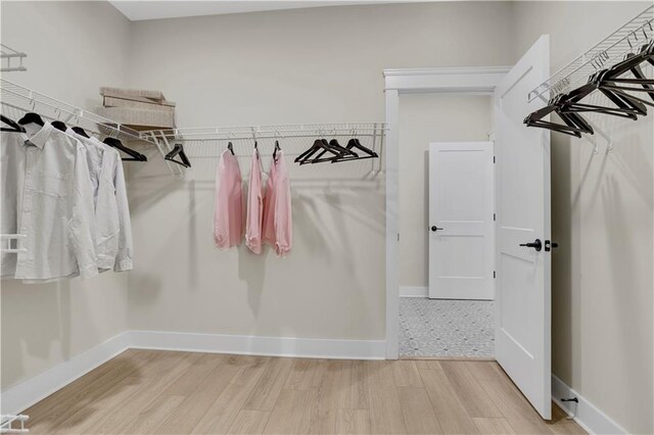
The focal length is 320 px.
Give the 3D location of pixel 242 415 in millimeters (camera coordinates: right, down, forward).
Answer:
(-465, 1090, 1784)

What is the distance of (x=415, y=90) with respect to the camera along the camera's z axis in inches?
99.0

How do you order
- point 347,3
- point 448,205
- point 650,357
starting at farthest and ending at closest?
point 448,205
point 347,3
point 650,357

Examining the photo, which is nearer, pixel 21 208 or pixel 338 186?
pixel 21 208

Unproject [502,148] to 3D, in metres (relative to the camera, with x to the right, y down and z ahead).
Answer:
(1.25, -0.49, 2.30)

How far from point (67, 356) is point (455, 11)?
3.72m

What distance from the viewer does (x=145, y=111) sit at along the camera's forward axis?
2.40m

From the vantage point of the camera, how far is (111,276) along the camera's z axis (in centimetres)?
255

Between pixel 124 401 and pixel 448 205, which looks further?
pixel 448 205

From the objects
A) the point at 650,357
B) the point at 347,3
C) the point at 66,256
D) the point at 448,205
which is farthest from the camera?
the point at 448,205

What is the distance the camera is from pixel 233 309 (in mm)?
2631

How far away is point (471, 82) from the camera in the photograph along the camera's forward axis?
2.47 m

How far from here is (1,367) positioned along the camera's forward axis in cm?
176

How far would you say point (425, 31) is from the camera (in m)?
2.52

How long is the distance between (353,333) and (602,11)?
2430mm

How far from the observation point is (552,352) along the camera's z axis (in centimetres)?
204

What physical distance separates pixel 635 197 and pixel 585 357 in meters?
0.90

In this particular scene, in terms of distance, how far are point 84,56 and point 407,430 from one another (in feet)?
10.4

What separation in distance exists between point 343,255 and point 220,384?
1.23m

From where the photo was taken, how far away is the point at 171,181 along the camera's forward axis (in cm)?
269

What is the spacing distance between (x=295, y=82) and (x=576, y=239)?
2194 mm

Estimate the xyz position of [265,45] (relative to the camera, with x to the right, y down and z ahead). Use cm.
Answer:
(-50, -140, 264)

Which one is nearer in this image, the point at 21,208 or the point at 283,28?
the point at 21,208
